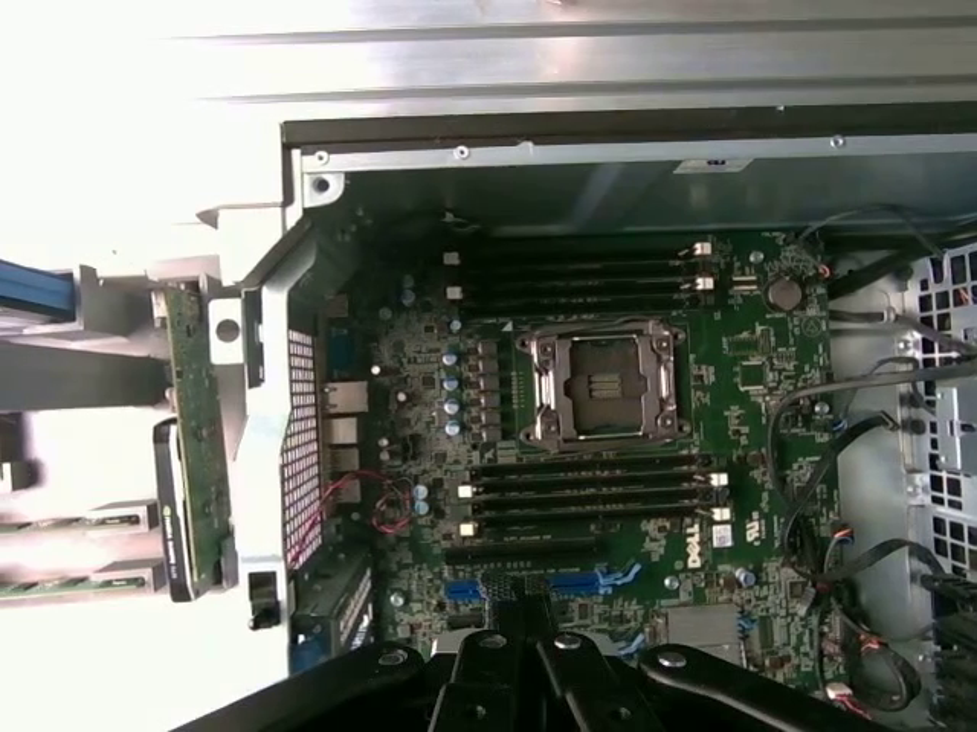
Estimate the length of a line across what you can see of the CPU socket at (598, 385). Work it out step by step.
Physical size ≈ 8.4 cm
Opposite edges: (534, 389), (674, 382)
Size in the image = √((674 - 534)² + (389 - 382)²) = 140 px
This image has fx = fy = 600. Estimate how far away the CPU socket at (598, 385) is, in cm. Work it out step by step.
Depth = focal length × physical size / size in the image = 600 × 8.4 / 140 = 36.0 cm
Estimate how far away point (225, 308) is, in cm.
22.4
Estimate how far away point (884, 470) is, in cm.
38.1
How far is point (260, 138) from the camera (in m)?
0.210
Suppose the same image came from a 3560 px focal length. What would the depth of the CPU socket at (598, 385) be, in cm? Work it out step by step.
Depth = focal length × physical size / size in the image = 3560 × 8.4 / 140 = 213.6 cm
